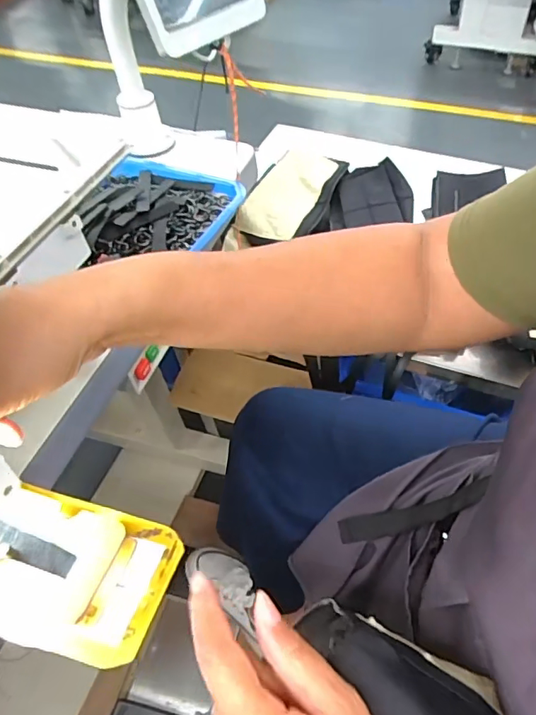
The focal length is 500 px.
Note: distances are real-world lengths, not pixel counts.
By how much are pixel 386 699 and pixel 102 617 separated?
0.146 meters

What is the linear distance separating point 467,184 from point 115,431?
88.6cm

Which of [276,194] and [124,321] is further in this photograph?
[276,194]

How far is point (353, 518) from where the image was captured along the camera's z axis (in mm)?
520

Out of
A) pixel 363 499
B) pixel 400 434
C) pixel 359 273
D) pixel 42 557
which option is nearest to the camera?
pixel 42 557

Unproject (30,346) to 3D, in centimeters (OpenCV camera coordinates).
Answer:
(-11.0, -0.5, 25.3)

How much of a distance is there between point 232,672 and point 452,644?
189 millimetres

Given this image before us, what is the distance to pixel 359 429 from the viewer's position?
0.590m

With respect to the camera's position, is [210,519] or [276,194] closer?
[276,194]

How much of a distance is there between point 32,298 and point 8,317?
0.014 metres

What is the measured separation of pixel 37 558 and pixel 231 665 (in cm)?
12.4

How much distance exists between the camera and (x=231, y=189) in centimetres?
67.0

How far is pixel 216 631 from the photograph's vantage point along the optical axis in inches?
8.86

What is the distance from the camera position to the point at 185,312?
285 millimetres

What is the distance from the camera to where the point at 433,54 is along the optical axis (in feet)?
7.954

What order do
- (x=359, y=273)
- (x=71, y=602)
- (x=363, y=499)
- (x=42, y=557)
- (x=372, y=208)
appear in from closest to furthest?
(x=71, y=602) < (x=42, y=557) < (x=359, y=273) < (x=363, y=499) < (x=372, y=208)

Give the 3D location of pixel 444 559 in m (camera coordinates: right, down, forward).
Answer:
(0.136, 0.155, 0.363)

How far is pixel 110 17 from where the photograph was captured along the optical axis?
2.133 ft

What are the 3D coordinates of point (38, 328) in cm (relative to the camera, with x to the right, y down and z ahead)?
(-10.6, -1.3, 25.3)

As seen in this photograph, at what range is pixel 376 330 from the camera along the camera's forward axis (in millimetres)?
331

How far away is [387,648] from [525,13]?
2872 mm

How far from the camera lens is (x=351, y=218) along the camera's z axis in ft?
2.464

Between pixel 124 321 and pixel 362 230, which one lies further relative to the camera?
pixel 362 230
